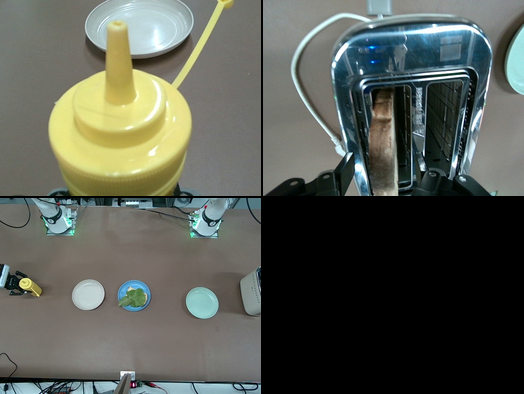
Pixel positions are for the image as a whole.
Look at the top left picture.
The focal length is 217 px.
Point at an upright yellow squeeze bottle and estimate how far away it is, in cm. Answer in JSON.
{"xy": [122, 132], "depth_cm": 7.3}
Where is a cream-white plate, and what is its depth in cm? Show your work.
Location: (138, 23)
Edges: (84, 25), (193, 25)
Size in the image = 193 − 84 = 109 px
Actual size ≈ 19.6 cm
Depth = focal length × actual size ÷ size in the image = 217 × 19.6 ÷ 109 = 39.0 cm
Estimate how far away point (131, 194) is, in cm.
7.9
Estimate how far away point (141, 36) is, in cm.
39.5
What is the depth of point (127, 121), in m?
0.075
